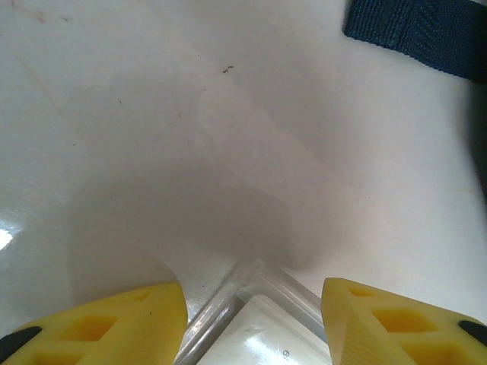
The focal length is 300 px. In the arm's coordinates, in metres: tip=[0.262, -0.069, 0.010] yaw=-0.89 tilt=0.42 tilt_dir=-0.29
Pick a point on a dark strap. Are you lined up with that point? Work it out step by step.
Dark strap: at (426, 31)
Going straight down, the gripper lands at: (247, 290)
Offset right in the image ≈ 0.060 m
Offset up in the image ≈ 0.079 m
Image right, in the arm's axes = (cos(yaw), sin(yaw)) = (cos(-0.89), sin(-0.89)) = (0.629, -0.777)
Image up, in the arm's axes = (-sin(yaw), cos(yaw)) = (0.777, 0.629)
Move = offset right * image right + offset up * image up = 0.060 * (0.629, -0.777) + 0.079 * (0.777, 0.629) = (0.099, 0.003) m
Goal = tip + move = (0.262, -0.069) + (0.099, 0.003) = (0.361, -0.066) m
Distance to move = sqrt(0.099^2 + 0.003^2) = 0.099 m
Lined up (within 0.02 m)? 0.099 >= 0.02, so no
